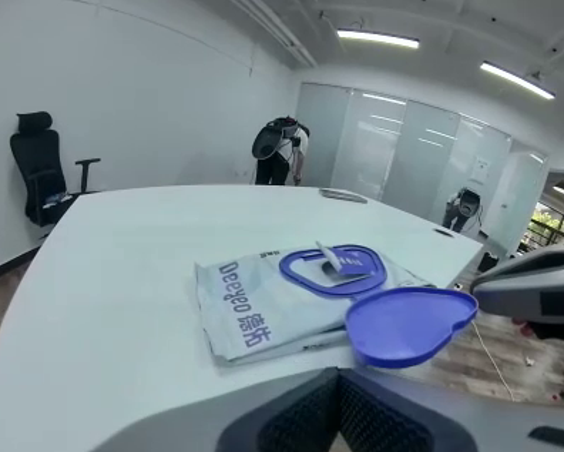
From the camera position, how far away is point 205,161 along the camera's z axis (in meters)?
3.110

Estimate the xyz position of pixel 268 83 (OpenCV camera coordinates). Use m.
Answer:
(-0.331, -2.522, 3.662)

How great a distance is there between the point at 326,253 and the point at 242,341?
102mm

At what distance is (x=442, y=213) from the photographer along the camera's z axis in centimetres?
354.1

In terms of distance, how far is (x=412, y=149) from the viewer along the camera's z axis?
11.731 ft

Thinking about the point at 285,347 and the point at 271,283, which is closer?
the point at 285,347

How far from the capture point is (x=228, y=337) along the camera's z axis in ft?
0.396

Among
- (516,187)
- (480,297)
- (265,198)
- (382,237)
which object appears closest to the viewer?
(480,297)

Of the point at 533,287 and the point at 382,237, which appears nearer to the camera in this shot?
the point at 533,287

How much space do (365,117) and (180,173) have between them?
3349 mm

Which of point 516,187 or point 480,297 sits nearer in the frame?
point 480,297

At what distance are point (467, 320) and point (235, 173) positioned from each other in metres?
3.841

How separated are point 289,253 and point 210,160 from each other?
129.71 inches

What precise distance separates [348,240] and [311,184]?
4.477m

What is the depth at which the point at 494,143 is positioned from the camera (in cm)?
278.3

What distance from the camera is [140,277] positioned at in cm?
18.6

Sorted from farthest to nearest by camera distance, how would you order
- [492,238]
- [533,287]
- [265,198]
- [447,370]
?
1. [492,238]
2. [447,370]
3. [265,198]
4. [533,287]

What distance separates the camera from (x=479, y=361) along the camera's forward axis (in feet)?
2.495

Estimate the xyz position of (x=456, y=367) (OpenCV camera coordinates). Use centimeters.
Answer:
(92.8, 75.8, 75.4)

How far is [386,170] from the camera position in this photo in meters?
3.892

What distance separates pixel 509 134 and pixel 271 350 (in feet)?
17.094

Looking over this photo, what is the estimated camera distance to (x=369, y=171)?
4056 mm

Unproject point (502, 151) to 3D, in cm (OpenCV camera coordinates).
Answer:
(398.6, -167.0, 274.0)
